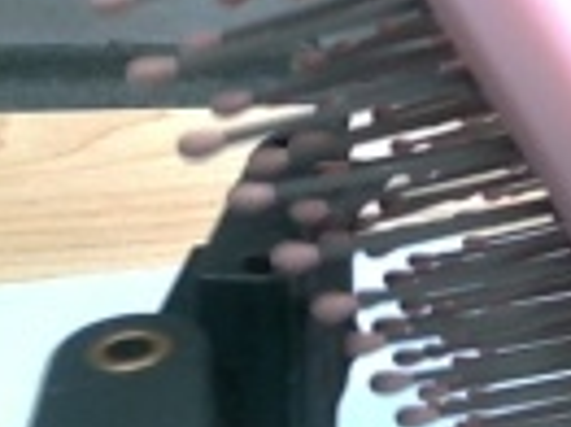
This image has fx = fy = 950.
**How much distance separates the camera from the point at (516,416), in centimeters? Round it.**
about 9 centimeters

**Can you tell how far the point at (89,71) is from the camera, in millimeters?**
about 1384 millimeters

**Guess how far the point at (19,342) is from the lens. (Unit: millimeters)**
about 257 millimeters

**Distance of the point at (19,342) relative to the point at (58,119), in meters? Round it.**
about 0.12 meters

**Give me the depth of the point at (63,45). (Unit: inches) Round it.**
about 56 inches

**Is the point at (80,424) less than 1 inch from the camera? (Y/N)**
N

